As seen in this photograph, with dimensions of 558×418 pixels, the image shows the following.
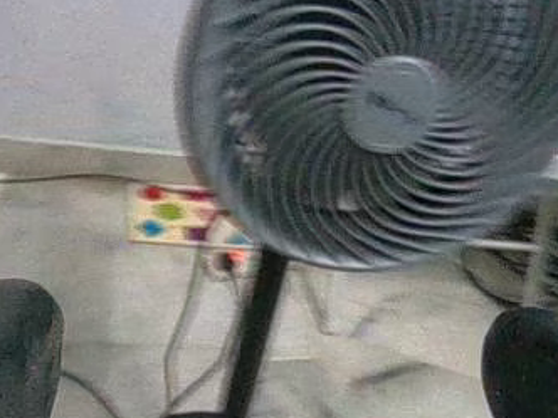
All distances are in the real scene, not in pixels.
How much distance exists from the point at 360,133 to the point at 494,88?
3.55 inches

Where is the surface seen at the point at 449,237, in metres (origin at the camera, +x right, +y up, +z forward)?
(0.119, -0.021, 0.490)

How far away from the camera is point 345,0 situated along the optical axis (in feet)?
1.342

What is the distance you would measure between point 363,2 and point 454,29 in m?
0.061

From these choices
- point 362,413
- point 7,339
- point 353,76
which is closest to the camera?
point 7,339

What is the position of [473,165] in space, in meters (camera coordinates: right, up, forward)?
(0.129, 0.028, 0.472)

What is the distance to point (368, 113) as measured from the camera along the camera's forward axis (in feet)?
1.423

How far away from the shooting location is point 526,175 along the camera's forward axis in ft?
1.573

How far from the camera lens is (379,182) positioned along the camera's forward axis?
467mm

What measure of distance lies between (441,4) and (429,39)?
2.0 centimetres

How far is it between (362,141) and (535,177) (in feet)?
0.423

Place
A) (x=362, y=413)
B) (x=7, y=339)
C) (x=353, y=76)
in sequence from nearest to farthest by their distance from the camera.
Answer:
1. (x=7, y=339)
2. (x=353, y=76)
3. (x=362, y=413)

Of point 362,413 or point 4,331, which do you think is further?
point 362,413

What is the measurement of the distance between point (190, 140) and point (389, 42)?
0.133 meters

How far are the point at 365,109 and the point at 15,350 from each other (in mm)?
373

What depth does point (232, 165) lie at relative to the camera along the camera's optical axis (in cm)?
45.0

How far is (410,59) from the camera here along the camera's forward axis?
1.395 ft

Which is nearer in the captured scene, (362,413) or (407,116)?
(407,116)

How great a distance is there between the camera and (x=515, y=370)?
0.315 feet

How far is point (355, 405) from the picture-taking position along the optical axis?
1085 mm

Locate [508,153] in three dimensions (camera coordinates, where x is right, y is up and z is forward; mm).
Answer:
(151, 35, 472)

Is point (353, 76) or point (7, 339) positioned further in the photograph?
point (353, 76)

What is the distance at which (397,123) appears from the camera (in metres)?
0.438
